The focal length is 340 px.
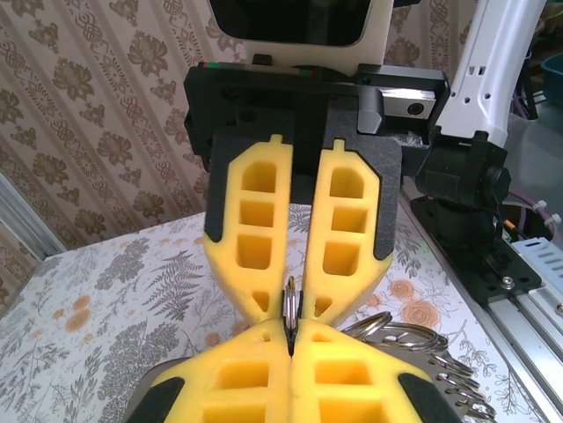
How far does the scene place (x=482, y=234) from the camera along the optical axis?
15.84 inches

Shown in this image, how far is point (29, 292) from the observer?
0.632 m

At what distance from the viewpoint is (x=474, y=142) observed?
1.113ft

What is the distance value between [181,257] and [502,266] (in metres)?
0.469

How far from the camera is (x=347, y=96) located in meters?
0.122

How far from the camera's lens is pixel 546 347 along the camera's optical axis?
31.6 centimetres

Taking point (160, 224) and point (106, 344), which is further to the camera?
point (160, 224)

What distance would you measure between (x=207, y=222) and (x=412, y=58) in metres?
0.628

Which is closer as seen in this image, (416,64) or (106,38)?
(106,38)

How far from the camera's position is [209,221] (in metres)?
0.106

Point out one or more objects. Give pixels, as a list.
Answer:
- small steel ring (289, 304)

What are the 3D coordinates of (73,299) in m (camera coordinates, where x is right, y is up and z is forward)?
(-0.358, -0.148, 0.576)

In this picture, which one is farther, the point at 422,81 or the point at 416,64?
the point at 416,64

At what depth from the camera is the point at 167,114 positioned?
2.077 feet

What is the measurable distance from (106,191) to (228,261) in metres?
0.710

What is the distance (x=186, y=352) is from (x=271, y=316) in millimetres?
375

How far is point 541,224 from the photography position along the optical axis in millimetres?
431

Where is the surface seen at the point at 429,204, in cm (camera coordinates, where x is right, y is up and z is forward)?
(21.4, 1.1, 50.4)
